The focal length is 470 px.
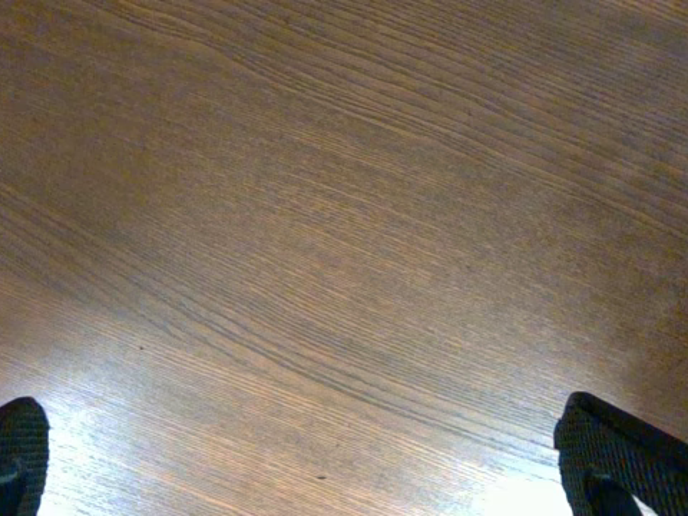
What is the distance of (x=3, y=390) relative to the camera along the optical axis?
308 mm

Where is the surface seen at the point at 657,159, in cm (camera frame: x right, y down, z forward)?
(18.0, -5.6, 27.2)

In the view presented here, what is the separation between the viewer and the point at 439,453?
0.301 meters

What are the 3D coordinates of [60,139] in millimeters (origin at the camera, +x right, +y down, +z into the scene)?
(-179, -75, 285)

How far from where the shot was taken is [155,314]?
296 mm

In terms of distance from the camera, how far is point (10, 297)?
0.981 ft

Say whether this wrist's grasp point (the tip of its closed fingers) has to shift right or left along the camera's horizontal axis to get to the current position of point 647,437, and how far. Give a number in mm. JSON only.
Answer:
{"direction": "right", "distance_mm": 53}

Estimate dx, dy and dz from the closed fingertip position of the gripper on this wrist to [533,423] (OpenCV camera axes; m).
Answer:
(0.044, 0.000, 0.002)

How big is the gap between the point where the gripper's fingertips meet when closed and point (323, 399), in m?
0.212

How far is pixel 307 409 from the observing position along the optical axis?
0.301m

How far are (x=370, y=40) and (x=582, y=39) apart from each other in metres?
0.119

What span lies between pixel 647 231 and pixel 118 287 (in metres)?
0.326

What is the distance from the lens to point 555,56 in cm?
26.7

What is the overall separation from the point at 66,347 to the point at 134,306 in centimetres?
5.7

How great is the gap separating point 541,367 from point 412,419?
0.282 feet

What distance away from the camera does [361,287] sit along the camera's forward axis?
11.37 inches

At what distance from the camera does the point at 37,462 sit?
0.083 m

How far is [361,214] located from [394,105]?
66 mm

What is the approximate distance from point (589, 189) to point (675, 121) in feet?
0.195

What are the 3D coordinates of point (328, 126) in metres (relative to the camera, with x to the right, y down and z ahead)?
(-0.009, -0.078, 0.277)

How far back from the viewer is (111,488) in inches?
12.35

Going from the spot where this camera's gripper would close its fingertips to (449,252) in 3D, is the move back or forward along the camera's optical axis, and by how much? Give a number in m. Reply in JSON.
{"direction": "forward", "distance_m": 0.189}
